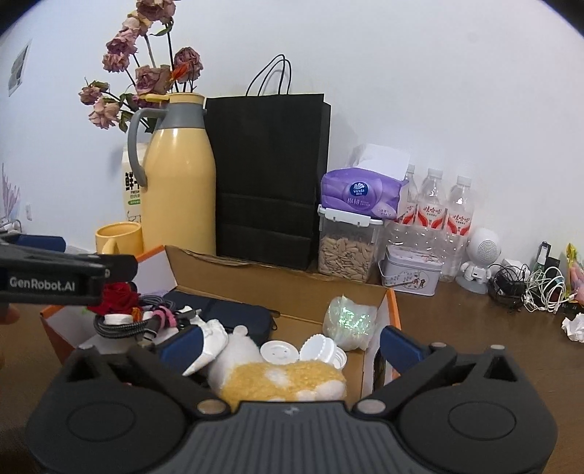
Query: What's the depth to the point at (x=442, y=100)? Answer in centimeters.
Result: Roughly 42.9 centimeters.
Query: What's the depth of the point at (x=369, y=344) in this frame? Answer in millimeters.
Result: About 288 millimeters from the camera.
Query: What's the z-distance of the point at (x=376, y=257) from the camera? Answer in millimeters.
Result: The depth is 493 millimeters.
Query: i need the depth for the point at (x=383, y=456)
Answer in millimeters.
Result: I'd say 40 millimeters.
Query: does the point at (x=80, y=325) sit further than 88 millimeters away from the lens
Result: Yes
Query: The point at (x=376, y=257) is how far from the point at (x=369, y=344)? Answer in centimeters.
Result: Just about 23.8 centimeters.
